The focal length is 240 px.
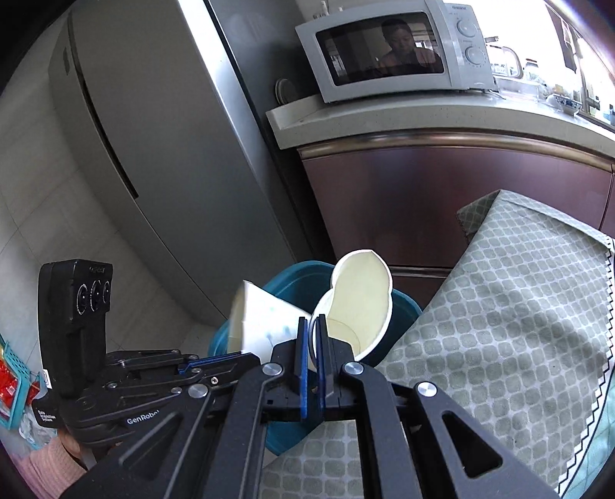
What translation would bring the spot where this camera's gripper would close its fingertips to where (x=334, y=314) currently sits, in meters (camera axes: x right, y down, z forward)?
(0.016, -0.004, 0.027)

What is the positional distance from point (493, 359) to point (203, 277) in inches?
33.45

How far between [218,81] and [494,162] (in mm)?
502

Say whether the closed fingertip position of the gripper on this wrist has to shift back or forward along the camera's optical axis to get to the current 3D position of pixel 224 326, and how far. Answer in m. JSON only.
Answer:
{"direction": "forward", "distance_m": 0.144}

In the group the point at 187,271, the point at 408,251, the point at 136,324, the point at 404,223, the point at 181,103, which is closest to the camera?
the point at 181,103

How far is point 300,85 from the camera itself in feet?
1.665

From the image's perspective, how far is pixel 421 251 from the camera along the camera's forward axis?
50.4 cm

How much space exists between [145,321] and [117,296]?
23.2 cm

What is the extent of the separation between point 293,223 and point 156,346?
118.3 cm

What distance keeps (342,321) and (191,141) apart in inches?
17.86

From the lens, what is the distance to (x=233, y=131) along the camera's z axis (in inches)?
13.87

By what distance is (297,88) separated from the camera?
0.492 m

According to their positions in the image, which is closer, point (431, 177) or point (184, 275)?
point (431, 177)

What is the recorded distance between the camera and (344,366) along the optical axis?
79 millimetres

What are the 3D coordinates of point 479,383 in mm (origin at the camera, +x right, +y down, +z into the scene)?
(98, 68, 97)

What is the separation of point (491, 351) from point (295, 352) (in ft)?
0.394

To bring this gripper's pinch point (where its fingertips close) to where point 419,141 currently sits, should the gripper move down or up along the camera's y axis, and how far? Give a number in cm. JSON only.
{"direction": "up", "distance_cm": 25.0}

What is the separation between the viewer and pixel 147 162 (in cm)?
46.4

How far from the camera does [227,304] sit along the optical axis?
891 millimetres

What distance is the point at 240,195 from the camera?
45.7cm

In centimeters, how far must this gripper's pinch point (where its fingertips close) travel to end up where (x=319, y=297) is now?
19.8

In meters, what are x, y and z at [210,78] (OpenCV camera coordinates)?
(-0.169, -0.320, 0.280)

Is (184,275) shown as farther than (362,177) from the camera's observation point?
Yes

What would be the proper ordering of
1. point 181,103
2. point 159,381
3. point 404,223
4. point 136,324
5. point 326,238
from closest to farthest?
point 159,381 → point 181,103 → point 404,223 → point 326,238 → point 136,324

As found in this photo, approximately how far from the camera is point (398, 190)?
0.420 m

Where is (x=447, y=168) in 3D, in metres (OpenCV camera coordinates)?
(0.247, -0.174, 0.343)

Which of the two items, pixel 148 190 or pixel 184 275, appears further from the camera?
pixel 184 275
